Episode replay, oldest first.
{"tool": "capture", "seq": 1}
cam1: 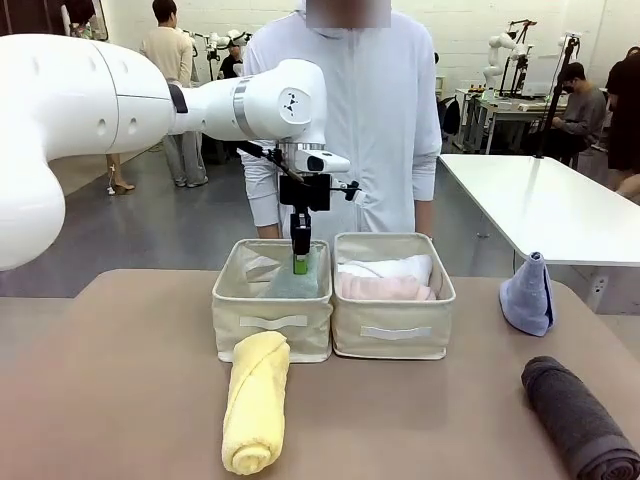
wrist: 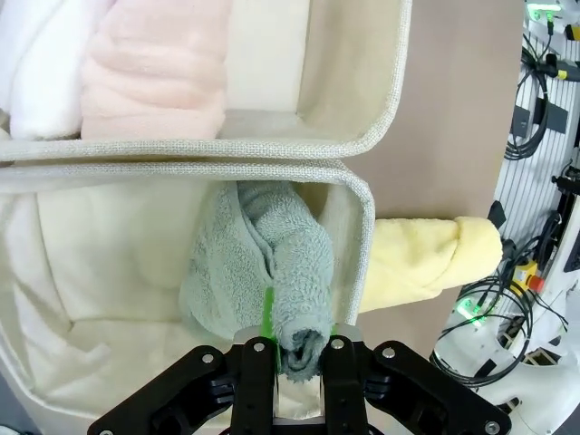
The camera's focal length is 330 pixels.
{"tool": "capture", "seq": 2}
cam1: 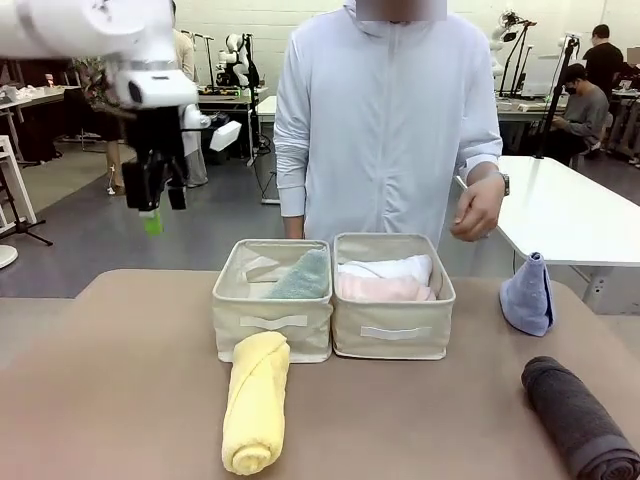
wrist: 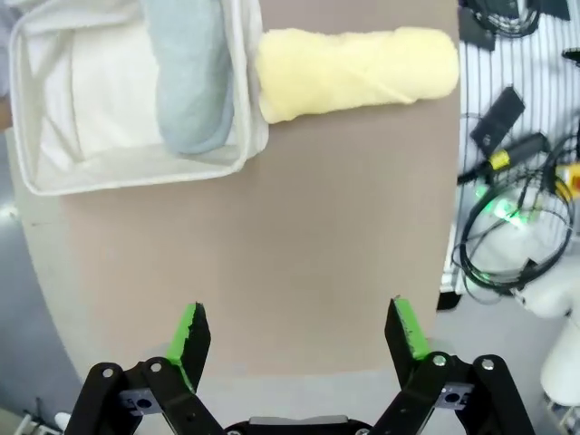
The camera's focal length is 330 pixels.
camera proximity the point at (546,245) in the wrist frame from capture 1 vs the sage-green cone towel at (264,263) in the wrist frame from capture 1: sage-green cone towel at (264,263) in the wrist frame from capture 1
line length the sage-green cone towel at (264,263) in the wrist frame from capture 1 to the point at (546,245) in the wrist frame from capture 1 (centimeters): 84.8
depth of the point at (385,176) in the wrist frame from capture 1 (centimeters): 33.3
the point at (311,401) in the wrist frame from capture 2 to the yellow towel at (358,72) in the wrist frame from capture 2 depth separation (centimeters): 135.9
